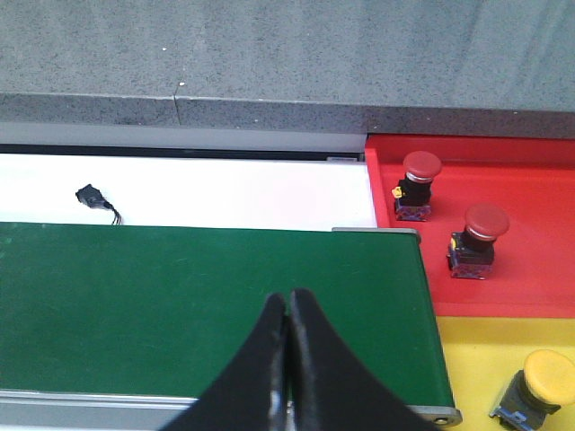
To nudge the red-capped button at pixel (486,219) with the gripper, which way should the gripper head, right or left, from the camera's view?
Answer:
right
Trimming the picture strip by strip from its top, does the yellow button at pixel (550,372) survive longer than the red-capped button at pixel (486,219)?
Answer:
yes
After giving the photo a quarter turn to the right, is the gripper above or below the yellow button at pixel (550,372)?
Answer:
above
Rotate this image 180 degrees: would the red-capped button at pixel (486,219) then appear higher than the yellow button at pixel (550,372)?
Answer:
no
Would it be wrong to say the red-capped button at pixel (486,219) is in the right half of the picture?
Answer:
no
